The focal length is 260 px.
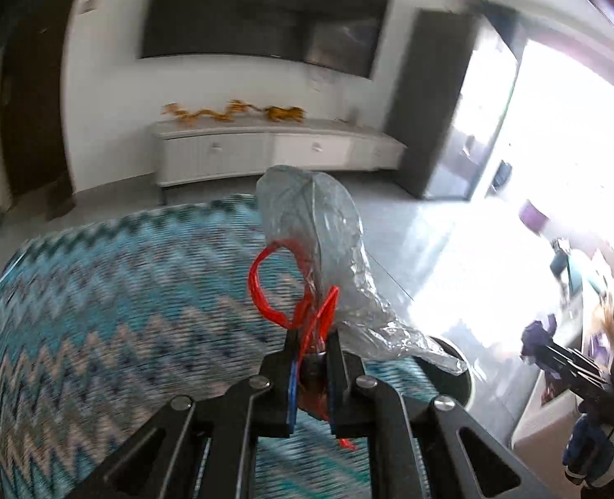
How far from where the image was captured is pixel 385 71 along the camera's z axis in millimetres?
1648

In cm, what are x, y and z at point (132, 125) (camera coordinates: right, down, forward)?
(-97.2, -71.0, 104.8)

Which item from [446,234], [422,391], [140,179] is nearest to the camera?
[422,391]

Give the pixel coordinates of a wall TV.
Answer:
[254,23]

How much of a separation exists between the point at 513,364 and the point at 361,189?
150.8cm

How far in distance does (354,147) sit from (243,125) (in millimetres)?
804

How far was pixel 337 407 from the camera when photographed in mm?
66

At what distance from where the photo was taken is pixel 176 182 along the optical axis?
1.187 m

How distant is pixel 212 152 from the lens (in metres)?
1.197

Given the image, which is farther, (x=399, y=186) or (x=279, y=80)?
(x=399, y=186)

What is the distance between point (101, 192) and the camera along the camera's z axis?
1.152m

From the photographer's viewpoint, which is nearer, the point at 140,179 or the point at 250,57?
the point at 250,57

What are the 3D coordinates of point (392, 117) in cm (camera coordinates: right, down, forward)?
(73.5, -117.1, 193.6)

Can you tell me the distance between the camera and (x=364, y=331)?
10.8cm

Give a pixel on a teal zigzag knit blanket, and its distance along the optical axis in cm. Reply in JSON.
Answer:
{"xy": [108, 318], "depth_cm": 22.4}

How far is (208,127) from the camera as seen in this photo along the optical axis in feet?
3.714

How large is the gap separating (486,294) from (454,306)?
34.1 cm

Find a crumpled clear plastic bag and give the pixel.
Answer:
(316, 235)

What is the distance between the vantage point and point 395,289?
1.046 metres

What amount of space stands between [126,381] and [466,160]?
256.3 centimetres
